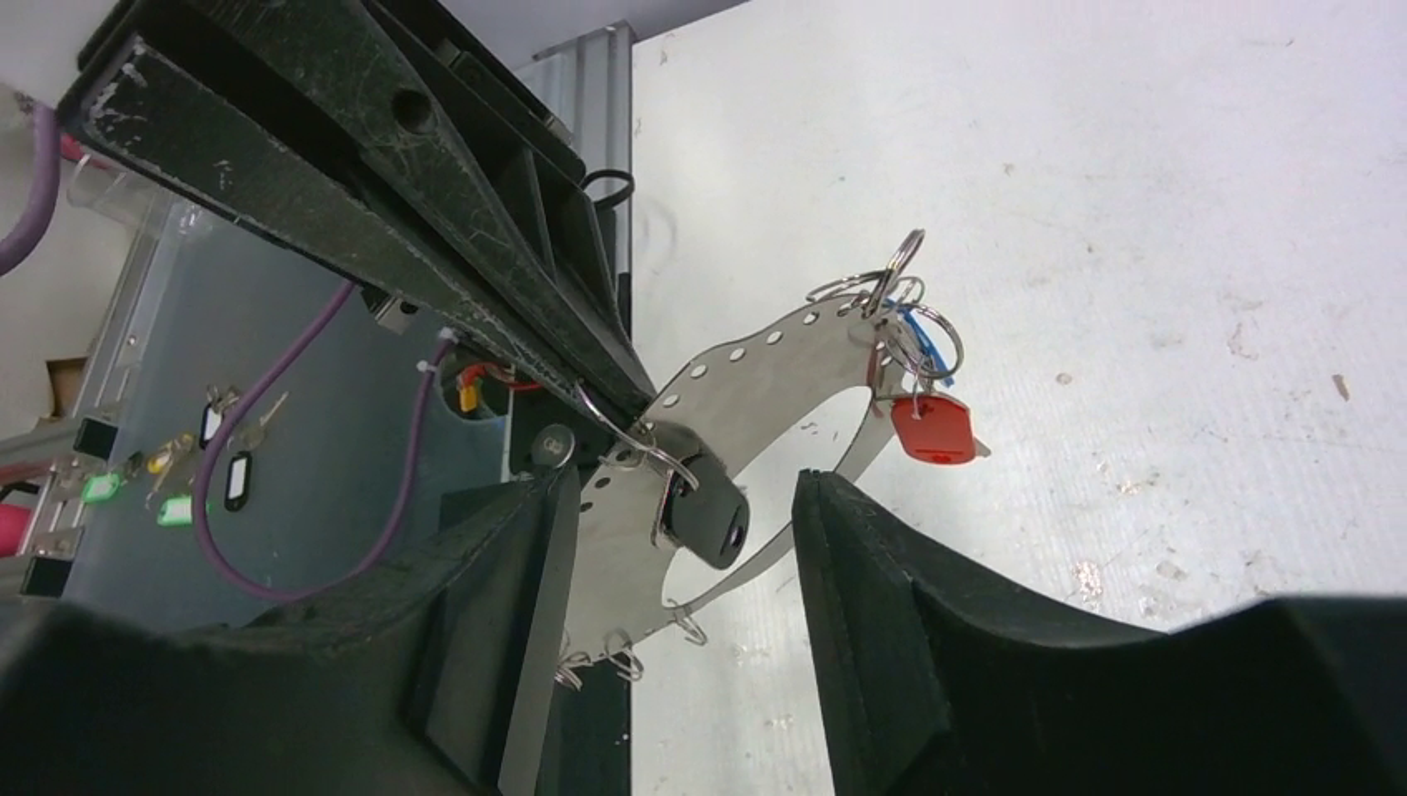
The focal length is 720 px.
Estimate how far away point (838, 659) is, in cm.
11.2
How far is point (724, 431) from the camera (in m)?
0.172
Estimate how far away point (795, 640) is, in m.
0.355
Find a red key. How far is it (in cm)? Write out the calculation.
Location: (929, 418)
Edges: (895, 429), (971, 429)
Size in the image = 971 - 895 = 76 px
Actual size ~ 2.1 cm
Distance from the camera = focal length * actual size / size in the image = 720 * 2.1 / 76 = 19.9 cm
